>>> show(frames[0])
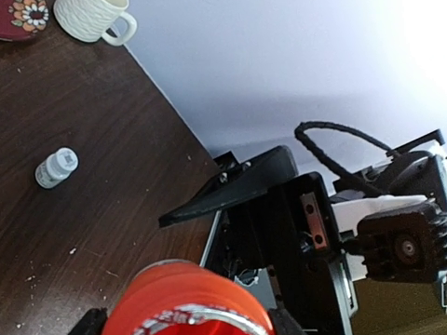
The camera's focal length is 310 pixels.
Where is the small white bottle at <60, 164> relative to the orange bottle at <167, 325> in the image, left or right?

Left

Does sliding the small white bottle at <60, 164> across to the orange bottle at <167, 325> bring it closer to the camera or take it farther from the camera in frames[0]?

Closer

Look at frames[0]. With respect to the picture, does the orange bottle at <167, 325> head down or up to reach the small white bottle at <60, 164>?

Up

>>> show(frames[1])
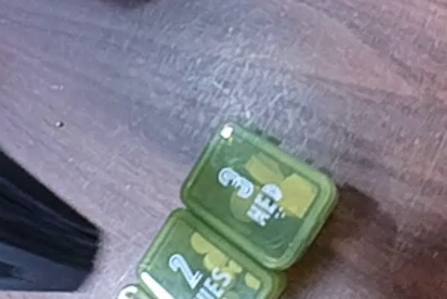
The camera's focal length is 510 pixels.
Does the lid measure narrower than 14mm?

Nope

